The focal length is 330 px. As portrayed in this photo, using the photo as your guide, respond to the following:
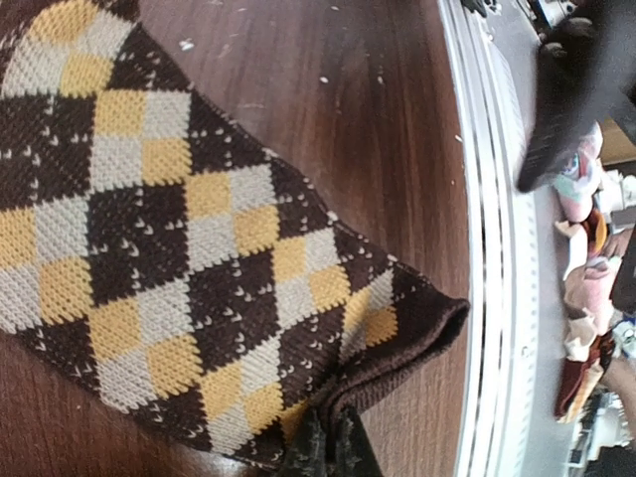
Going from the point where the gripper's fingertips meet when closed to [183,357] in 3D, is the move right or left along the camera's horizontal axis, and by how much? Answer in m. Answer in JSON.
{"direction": "left", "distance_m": 0.034}

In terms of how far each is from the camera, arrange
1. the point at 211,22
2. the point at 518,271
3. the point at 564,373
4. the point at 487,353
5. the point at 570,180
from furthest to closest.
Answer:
1. the point at 564,373
2. the point at 570,180
3. the point at 518,271
4. the point at 487,353
5. the point at 211,22

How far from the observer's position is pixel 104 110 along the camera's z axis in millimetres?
64

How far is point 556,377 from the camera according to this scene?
296 mm

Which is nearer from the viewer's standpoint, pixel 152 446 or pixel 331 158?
pixel 152 446

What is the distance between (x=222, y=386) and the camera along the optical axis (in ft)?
0.245

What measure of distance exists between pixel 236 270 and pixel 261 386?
0.102 ft

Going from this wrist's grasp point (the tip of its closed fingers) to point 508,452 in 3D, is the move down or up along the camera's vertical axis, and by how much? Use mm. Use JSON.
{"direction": "down", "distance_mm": 107}

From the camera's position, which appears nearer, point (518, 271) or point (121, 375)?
point (121, 375)

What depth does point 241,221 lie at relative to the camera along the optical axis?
0.085 metres

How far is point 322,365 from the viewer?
0.094 meters

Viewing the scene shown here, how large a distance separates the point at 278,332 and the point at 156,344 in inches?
1.29

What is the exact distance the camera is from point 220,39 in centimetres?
9.0

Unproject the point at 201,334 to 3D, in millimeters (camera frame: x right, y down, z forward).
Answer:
(-30, 20, 73)

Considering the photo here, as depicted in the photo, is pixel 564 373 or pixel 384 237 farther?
pixel 564 373

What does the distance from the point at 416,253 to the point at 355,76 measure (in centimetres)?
8.1

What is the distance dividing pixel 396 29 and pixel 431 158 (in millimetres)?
77

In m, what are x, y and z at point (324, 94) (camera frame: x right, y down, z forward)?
(-0.001, -0.057, 0.116)

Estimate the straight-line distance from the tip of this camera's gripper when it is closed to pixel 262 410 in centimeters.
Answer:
2.4

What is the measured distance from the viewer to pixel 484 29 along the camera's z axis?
26.1 cm

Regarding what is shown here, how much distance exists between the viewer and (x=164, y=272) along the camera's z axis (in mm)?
70

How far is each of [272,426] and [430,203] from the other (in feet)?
0.387

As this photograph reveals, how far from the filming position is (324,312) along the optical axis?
0.321ft

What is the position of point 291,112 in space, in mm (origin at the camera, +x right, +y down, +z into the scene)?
(-12, -45, 105)

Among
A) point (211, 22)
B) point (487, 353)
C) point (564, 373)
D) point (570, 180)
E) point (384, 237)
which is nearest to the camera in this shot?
point (211, 22)

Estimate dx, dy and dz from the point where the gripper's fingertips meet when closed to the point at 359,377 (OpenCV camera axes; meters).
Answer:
(0.009, -0.015, 0.001)

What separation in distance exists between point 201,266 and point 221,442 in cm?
4.5
